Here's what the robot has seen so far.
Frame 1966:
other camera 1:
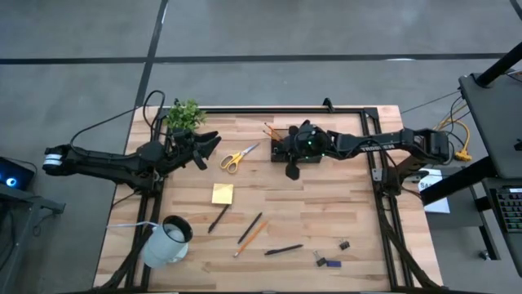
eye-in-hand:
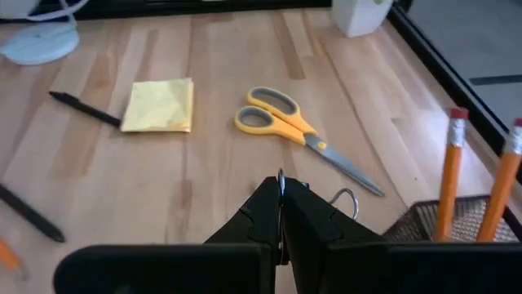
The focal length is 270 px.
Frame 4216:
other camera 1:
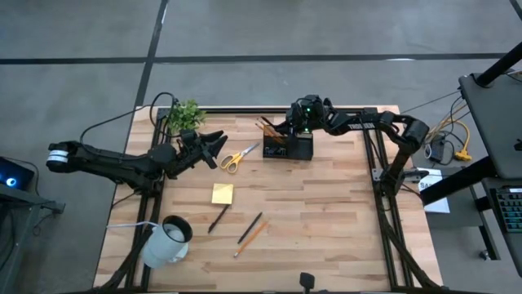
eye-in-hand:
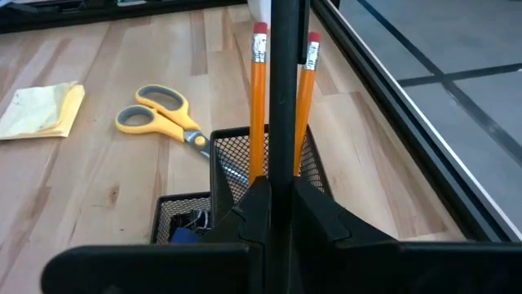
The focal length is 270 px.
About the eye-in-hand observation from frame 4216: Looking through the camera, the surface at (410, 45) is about 186 cm away.
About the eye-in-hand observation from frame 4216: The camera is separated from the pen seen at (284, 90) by 10 cm.
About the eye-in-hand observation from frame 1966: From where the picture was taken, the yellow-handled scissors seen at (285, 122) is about 31 cm away.
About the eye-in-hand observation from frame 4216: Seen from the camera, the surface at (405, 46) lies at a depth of 185 cm.
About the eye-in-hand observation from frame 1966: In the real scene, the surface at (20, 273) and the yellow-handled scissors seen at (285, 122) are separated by 28 cm, point to point.
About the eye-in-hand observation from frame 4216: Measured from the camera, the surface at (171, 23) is 45 cm away.
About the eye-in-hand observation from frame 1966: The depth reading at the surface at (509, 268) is 4 cm.
